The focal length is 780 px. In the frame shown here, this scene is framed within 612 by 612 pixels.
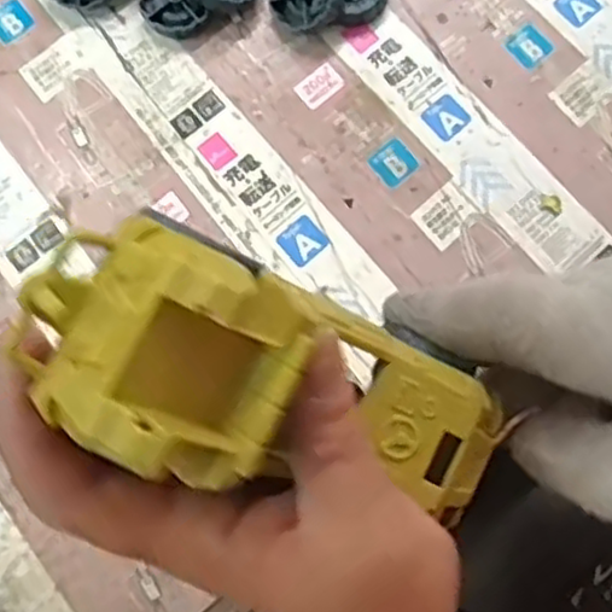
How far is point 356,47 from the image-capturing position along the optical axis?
39.1cm

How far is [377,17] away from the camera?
39.0cm

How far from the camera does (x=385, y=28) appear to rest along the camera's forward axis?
390mm

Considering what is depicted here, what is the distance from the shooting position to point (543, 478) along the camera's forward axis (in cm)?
27.7

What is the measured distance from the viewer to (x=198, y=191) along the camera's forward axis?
0.388m

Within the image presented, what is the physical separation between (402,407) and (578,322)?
62mm

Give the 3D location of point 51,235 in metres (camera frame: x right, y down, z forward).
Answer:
(-0.124, -0.037, 0.393)

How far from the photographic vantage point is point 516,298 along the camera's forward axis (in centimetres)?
25.8

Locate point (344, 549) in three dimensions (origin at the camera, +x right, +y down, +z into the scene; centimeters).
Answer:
(1.2, 6.6, 23.5)

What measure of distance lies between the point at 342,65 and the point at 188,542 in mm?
251

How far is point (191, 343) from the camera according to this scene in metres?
0.207

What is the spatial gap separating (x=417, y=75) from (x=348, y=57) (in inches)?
1.46

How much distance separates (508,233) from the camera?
37.8 centimetres

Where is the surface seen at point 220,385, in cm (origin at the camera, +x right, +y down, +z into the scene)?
(-2.2, 1.9, 21.2)

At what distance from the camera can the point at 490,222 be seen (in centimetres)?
37.9

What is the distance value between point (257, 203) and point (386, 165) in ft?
0.219

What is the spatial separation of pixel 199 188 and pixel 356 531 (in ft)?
0.681
